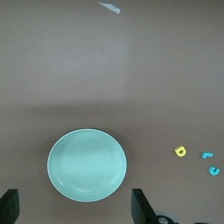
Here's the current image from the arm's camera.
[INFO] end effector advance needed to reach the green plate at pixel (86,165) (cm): 32.9
